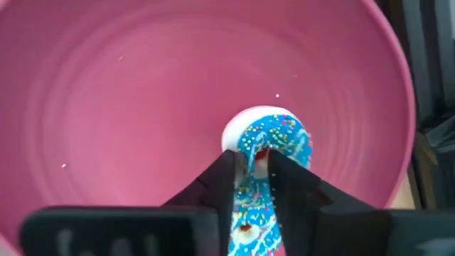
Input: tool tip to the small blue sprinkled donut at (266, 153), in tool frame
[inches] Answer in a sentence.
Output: I can touch the small blue sprinkled donut at (266, 153) with my fingertips by moving 0.3 inches right, 0.3 inches up and 0.1 inches back.
